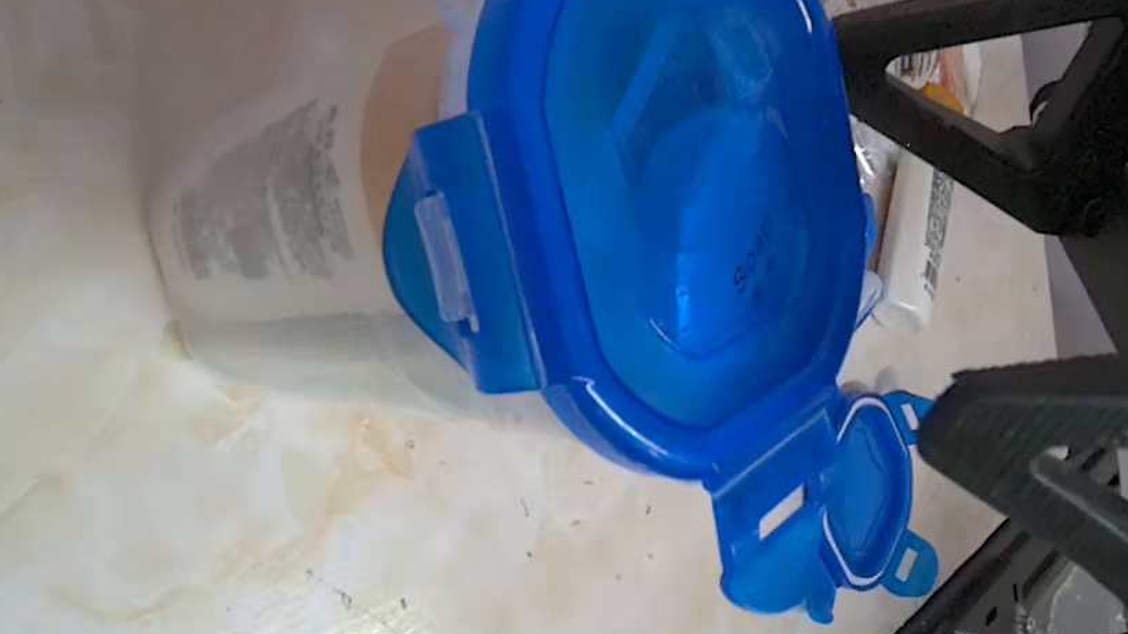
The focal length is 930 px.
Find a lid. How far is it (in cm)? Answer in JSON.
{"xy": [628, 217], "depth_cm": 13.0}
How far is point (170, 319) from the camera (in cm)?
22.5
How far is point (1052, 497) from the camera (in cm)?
13.3
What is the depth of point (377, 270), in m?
0.151
